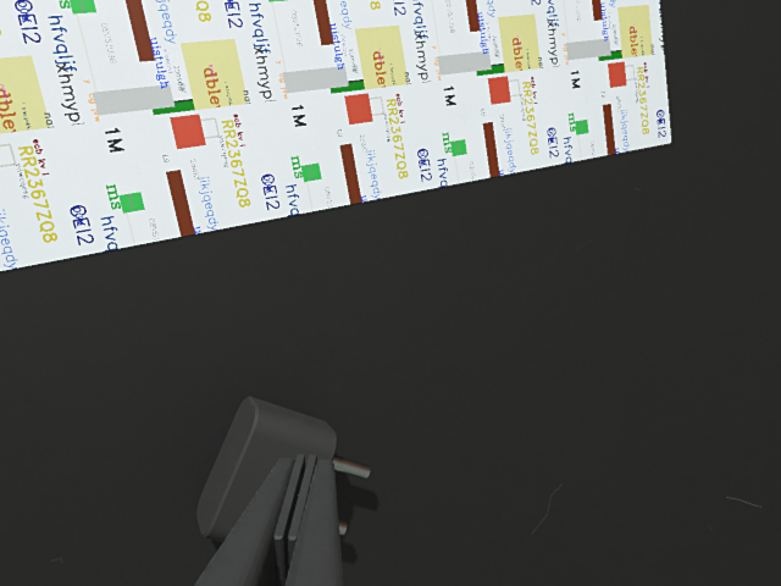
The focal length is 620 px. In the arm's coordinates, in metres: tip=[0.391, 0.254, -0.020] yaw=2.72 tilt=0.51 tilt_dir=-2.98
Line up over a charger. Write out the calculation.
Charger: at (255, 457)
Spot straight below the gripper: (266, 427)
Offset right in the picture ~ -0.003 m
Offset up in the picture ~ -0.008 m
Picture right, in the arm's axes = (cos(yaw), sin(yaw)) = (cos(2.72), sin(2.72)) = (-0.912, 0.409)
Picture up, in the arm's axes = (-sin(yaw), cos(yaw)) = (-0.409, -0.912)
Move = offset right * picture right + offset up * picture up = -0.003 * (-0.912, 0.409) + (-0.008) * (-0.409, -0.912) = (0.006, 0.006) m
Goal = tip + move = (0.391, 0.254) + (0.006, 0.006) = (0.397, 0.260) m
Length of the move = sqrt(0.006**2 + 0.006**2) = 0.008 m
Lined up already (within 0.02 m)? 0.008 < 0.02, so yes
